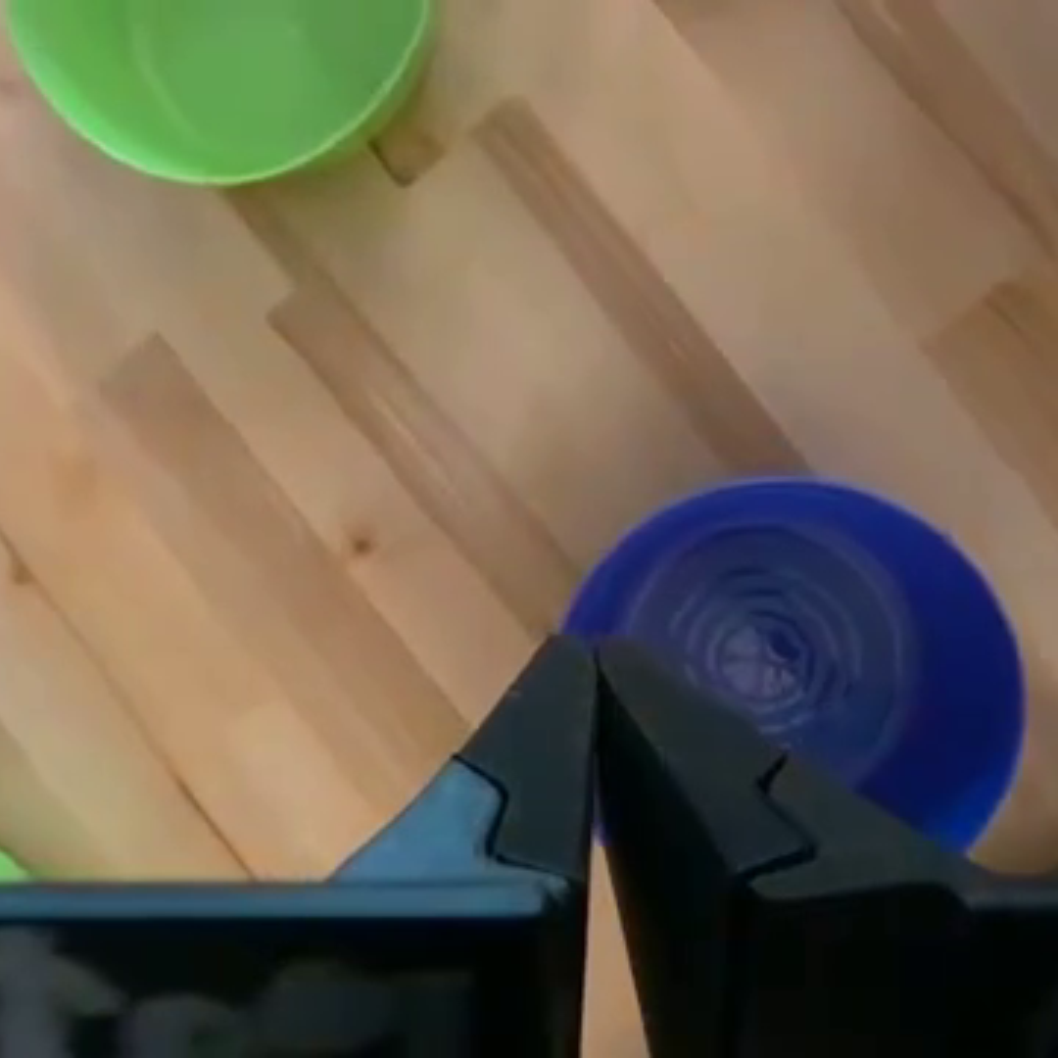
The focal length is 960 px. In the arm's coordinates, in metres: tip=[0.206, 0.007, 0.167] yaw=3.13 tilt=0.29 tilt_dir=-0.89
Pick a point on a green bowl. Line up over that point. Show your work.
Green bowl: at (218, 89)
Where the gripper would land: (664, 504)
Offset right in the image: about -0.134 m
Offset up in the image: about 0.122 m
Image right, in the arm's axes = (cos(yaw), sin(yaw)) = (cos(3.13), sin(3.13)) = (-1.000, 0.012)
Image up, in the arm's axes = (-sin(yaw), cos(yaw)) = (-0.012, -1.000)
Move = offset right * image right + offset up * image up = -0.134 * (-1.000, 0.012) + 0.122 * (-0.012, -1.000) = (0.133, -0.124) m
New position = tip + move = (0.206, 0.007) + (0.133, -0.124) = (0.339, -0.117) m
Length of the move = sqrt(0.133^2 + (-0.124)^2) = 0.182 m
Lined up to begin with (within 0.02 m)? 0.182 >= 0.02, so no
